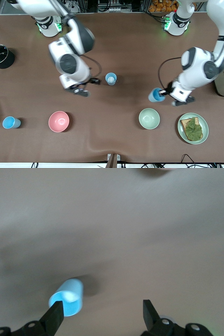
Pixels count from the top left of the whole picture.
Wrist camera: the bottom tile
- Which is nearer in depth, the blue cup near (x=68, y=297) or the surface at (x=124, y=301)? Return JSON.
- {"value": "blue cup near (x=68, y=297)"}
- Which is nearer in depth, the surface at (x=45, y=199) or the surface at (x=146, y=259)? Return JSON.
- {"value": "surface at (x=45, y=199)"}
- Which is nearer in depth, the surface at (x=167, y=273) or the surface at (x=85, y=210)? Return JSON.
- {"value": "surface at (x=85, y=210)"}
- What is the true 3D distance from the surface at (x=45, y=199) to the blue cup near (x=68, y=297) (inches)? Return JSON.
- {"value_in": 10.6}
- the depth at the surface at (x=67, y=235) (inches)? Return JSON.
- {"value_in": 14.5}
